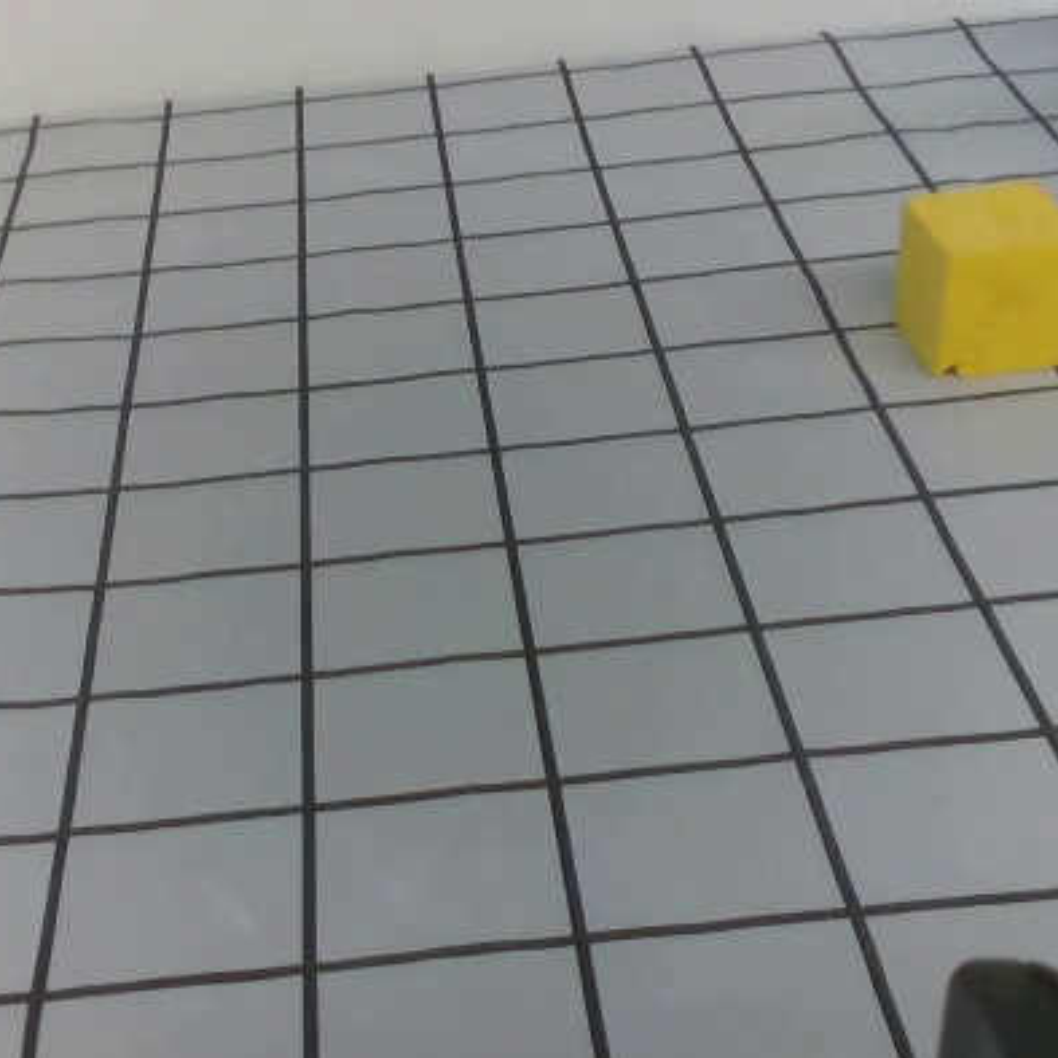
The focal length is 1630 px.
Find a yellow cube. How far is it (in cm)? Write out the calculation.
Location: (989, 256)
Endpoints: (990, 186), (990, 371)
Span in the image = 371 - 186 = 185 px
Physical span ~ 4.8 cm
Depth = focal length * physical span / span in the image = 1630 * 4.8 / 185 = 42.3 cm
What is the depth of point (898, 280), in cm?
44.5
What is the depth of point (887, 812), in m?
0.31
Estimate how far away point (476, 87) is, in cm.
61.6
